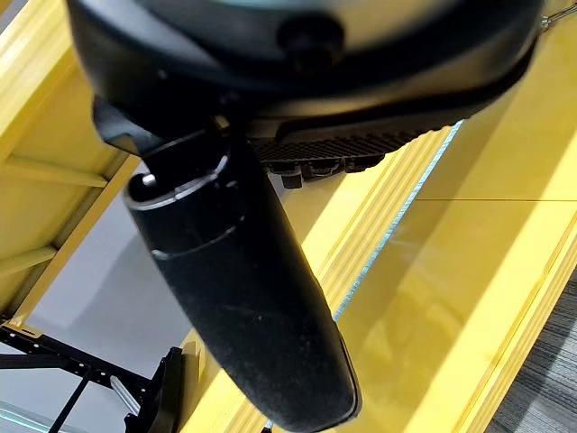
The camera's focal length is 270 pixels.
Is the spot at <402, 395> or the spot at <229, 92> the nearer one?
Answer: spot at <229, 92>
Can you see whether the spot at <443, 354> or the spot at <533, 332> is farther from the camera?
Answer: spot at <443, 354>
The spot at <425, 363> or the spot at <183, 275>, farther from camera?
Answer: spot at <425, 363>
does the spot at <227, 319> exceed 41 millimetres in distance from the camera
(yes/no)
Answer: Yes
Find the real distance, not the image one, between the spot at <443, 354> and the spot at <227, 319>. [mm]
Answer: 562
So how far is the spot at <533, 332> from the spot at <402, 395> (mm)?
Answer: 244
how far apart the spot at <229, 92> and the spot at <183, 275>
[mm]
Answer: 40
